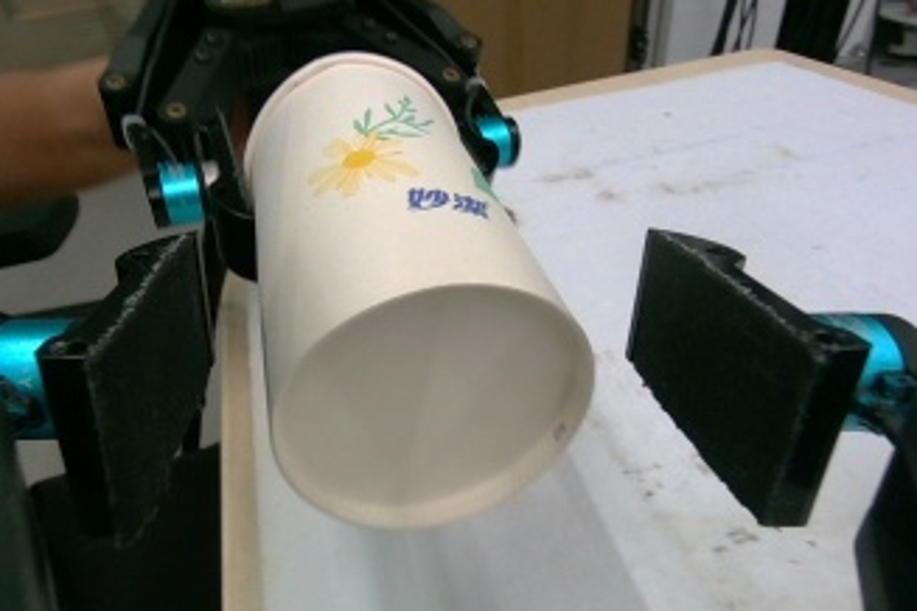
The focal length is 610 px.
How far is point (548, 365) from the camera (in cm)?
8.5
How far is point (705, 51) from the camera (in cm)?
180.3
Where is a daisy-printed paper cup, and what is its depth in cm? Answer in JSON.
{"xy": [433, 368], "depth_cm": 8.3}
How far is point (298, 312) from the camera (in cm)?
8.4
